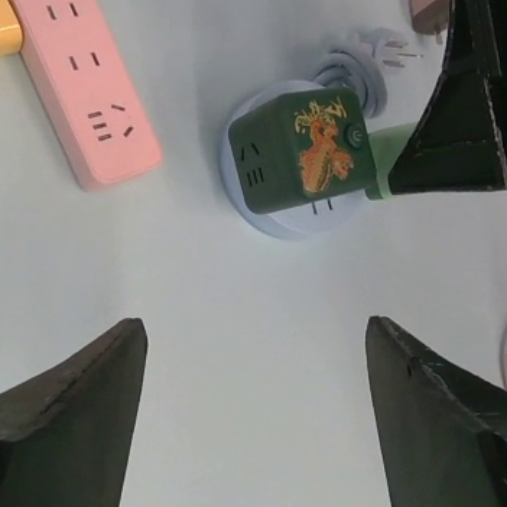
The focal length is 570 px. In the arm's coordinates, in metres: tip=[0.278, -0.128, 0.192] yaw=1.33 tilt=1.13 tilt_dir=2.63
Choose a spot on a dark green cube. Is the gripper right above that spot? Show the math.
Dark green cube: pixel (302, 152)
Where the gripper would land: (89, 350)
Gap right in the picture ≈ 0.080 m
Gap up in the picture ≈ 0.097 m
Picture right, in the arm's axes = (cos(yaw), sin(yaw)) = (cos(1.33), sin(1.33)) = (0.238, 0.971)
Picture up, in the arm's axes = (-sin(yaw), cos(yaw)) = (-0.971, 0.238)
Move = gap right × picture right + gap up × picture up = 0.080 × (0.238, 0.971) + 0.097 × (-0.971, 0.238) = (-0.075, 0.101) m
Goal = tip + move = (0.278, -0.128) + (-0.075, 0.101) = (0.203, -0.027) m
Length of the move = √((-0.075)² + 0.101²) = 0.126 m
Lined up (within 0.02 m)? 0.126 ≥ 0.02, so no
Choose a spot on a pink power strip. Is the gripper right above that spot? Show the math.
Pink power strip: pixel (71, 57)
Where the gripper would land: (89, 350)
Gap right in the picture ≈ -0.024 m
Gap up in the picture ≈ 0.153 m
Picture right, in the arm's axes = (cos(yaw), sin(yaw)) = (cos(1.33), sin(1.33)) = (0.238, 0.971)
Picture up, in the arm's axes = (-sin(yaw), cos(yaw)) = (-0.971, 0.238)
Move = gap right × picture right + gap up × picture up = -0.024 × (0.238, 0.971) + 0.153 × (-0.971, 0.238) = (-0.154, 0.013) m
Goal = tip + move = (0.278, -0.128) + (-0.154, 0.013) = (0.124, -0.115) m
Length of the move = √((-0.154)² + 0.013²) = 0.155 m
Lined up (within 0.02 m)? 0.155 ≥ 0.02, so no
